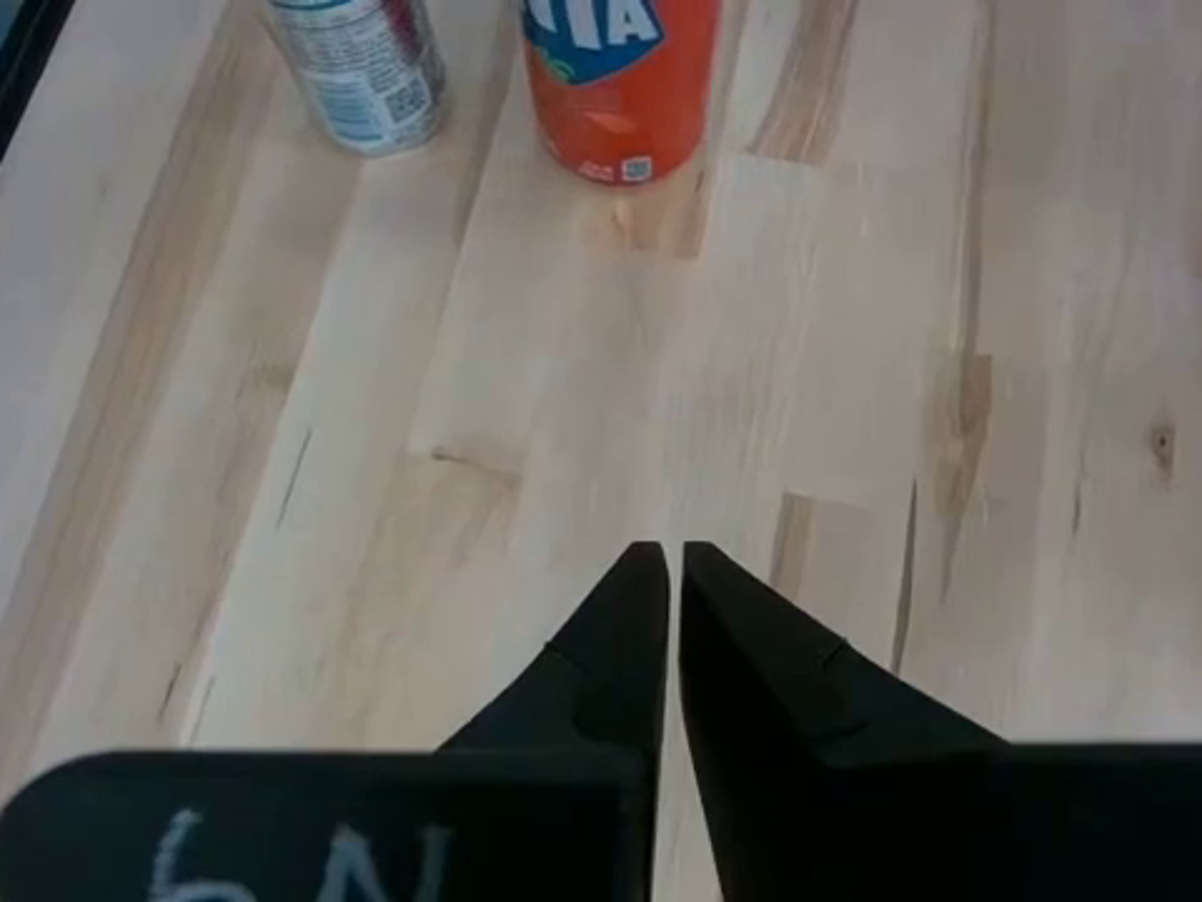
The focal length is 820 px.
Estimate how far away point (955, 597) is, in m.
0.27
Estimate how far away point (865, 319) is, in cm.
29.4
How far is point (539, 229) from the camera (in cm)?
30.5
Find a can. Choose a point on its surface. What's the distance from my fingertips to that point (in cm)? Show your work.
Where the fingertips would meet: at (683, 583), depth ≈ 10.9 cm
Can: at (356, 46), depth ≈ 25.8 cm
Ahead = object depth - fingertip depth = 25.8 - 10.9 = 14.9 cm
Right of the fingertips ≈ -9.0 cm
Down from the fingertips ≈ -14.6 cm
Distance = √(ahead² + right² + down²) = √(14.9² + (-9.0)² + (-14.6)²) = 22.7 cm
